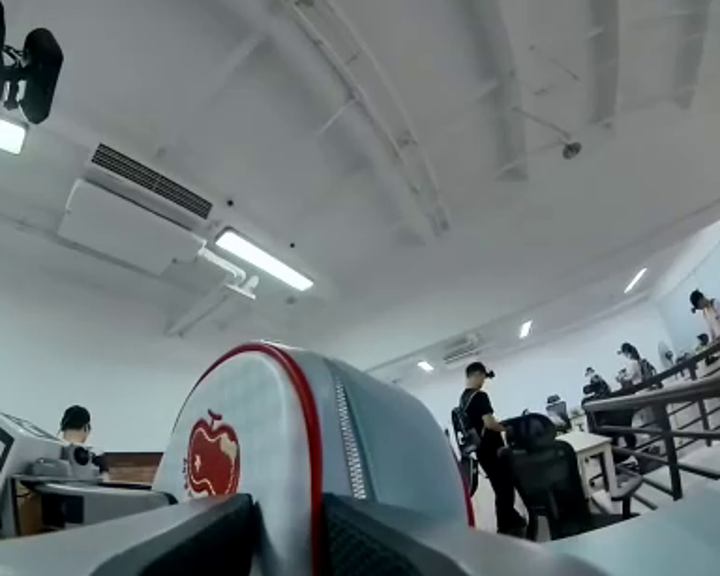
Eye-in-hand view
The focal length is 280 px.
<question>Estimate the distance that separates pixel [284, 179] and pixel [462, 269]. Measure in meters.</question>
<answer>2.42</answer>
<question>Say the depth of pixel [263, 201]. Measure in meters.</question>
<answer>2.74</answer>
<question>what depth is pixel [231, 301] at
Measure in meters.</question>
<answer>3.41</answer>
